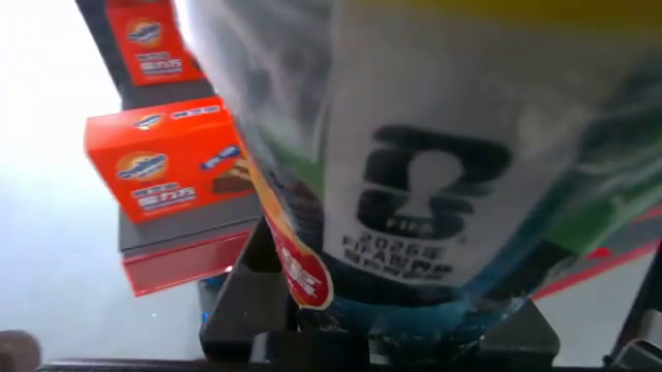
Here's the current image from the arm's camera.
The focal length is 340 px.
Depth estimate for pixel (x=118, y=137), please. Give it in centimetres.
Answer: Approx. 26.0 cm.
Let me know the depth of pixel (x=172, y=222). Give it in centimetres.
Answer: Approx. 32.2 cm.
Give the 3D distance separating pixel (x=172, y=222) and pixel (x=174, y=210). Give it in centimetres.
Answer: Approx. 1.2 cm.
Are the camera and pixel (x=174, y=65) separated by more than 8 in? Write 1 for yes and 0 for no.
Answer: 1
